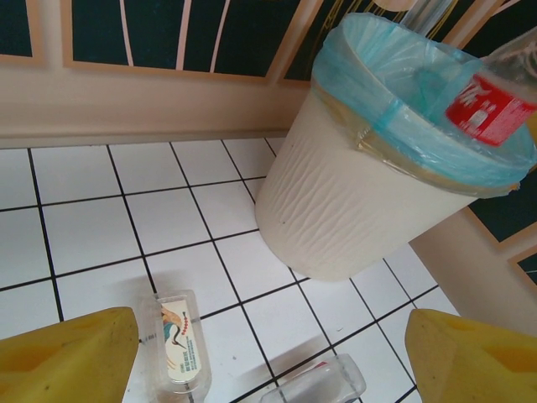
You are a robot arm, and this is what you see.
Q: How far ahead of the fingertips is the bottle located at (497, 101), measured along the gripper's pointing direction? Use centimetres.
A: 26.4 cm
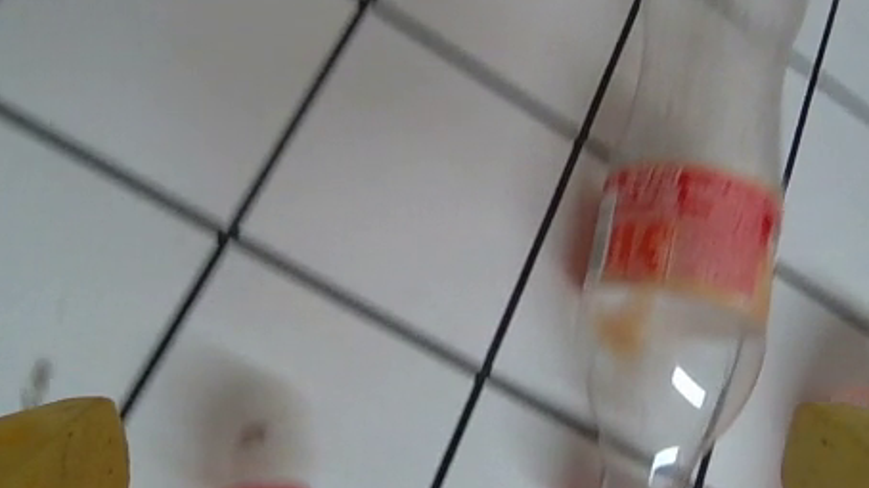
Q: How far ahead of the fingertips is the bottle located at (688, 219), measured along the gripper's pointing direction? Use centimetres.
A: 14.3 cm
